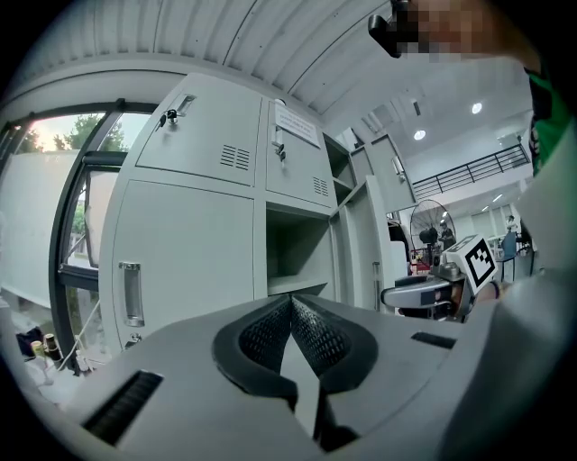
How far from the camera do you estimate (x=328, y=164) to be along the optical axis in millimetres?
530

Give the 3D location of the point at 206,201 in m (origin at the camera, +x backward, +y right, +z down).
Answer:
(-0.242, -0.162, -0.055)

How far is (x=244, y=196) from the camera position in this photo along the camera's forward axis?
292 millimetres

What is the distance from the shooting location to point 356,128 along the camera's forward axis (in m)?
3.362

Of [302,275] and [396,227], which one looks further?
[396,227]

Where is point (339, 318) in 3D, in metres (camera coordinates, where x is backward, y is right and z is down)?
(-0.064, 0.028, 0.049)

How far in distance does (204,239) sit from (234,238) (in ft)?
0.193

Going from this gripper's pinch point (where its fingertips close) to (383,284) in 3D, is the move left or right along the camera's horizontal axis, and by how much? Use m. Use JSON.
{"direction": "right", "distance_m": 0.149}

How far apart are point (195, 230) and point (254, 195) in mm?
149

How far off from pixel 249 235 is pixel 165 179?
8.05 inches

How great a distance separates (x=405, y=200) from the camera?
493mm

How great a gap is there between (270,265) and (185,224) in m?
0.559

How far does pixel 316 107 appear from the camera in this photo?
1308 millimetres

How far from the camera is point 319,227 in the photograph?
0.520m

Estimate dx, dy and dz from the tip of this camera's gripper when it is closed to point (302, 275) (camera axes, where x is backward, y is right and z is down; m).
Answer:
(-0.468, 0.054, 0.150)

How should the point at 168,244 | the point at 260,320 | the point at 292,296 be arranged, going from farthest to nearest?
the point at 168,244 > the point at 292,296 > the point at 260,320

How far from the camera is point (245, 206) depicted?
0.289 m

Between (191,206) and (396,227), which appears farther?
(396,227)

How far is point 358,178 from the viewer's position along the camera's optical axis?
2.250 ft

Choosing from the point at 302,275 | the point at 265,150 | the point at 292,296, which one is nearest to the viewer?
the point at 292,296

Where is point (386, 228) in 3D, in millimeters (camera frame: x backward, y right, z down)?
(-221, 181, -1)

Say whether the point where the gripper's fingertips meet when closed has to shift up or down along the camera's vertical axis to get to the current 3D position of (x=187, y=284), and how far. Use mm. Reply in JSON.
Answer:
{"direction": "down", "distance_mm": 42}

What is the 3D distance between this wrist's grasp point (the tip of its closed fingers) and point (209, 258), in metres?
0.191

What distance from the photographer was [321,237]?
50.7cm

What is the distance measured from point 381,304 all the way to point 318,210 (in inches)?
12.27

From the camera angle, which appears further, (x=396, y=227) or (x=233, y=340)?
(x=396, y=227)

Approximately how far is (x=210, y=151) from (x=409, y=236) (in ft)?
9.252
